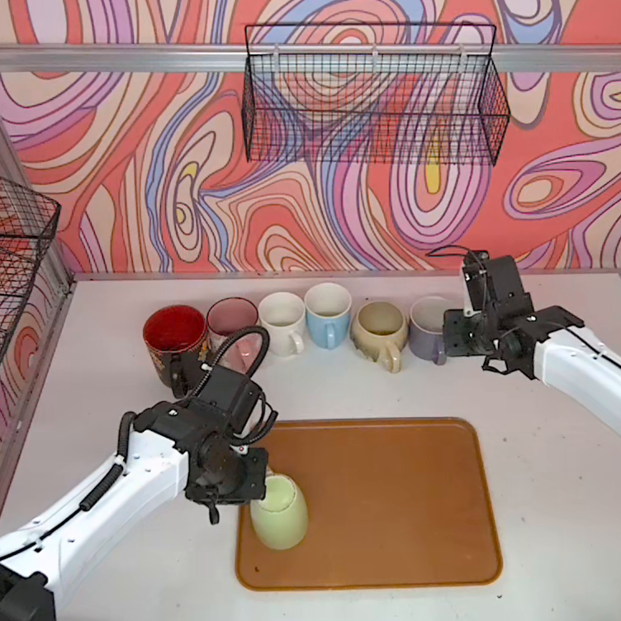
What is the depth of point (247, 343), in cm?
98.7
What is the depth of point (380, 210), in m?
1.165
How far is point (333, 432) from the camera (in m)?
0.988
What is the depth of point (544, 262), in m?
1.263
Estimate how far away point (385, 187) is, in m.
1.119
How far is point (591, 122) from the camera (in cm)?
102.9
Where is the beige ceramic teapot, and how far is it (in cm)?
(380, 324), 111.0 cm
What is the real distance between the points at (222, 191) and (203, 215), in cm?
7.3
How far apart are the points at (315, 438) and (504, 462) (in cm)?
30.8
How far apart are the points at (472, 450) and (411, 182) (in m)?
0.495
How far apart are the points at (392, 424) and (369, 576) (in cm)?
25.4
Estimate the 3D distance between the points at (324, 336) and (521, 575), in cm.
47.1
